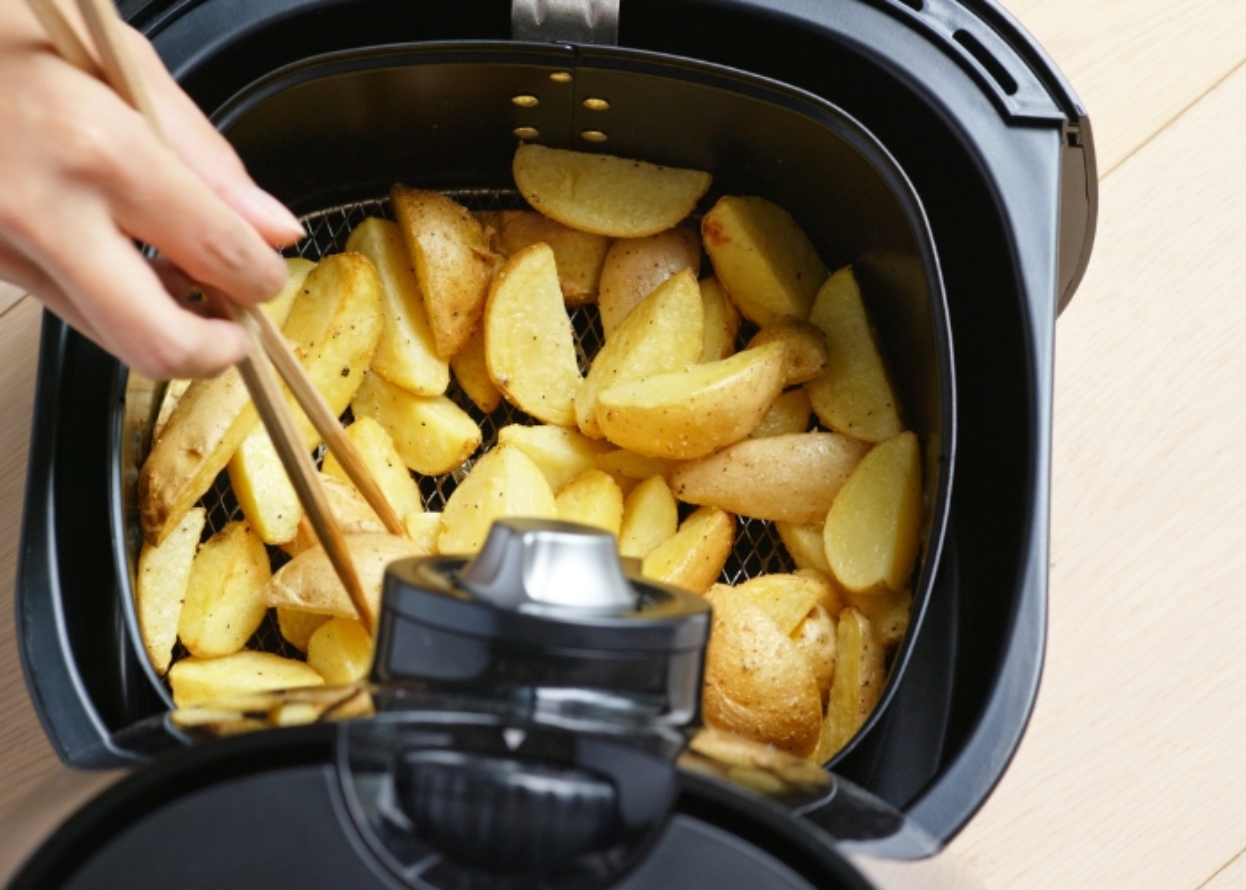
Looking through the camera, the roasted potato near x=773, y=476 is about 0.503 m away.
A grasp on the golden potato wedge near x=606, y=191 requires a jaw opening of about 0.024 m.
The distance from the camera to the air fryer basket near x=470, y=159 is 0.533 m.
Side to side, the width of the roasted potato near x=773, y=476 is about 0.025 m.
The true width of the air fryer basket near x=470, y=159 is 0.199 m.
In camera coordinates, the golden potato wedge near x=606, y=191 has a depth of 0.521 m.
Based on the photo, the length of the roasted potato near x=773, y=476 is estimated at 0.058 m.
The real-world distance between the air fryer basket near x=470, y=159 and the golden potato wedge near x=606, y=191 is approximately 0.046 m.
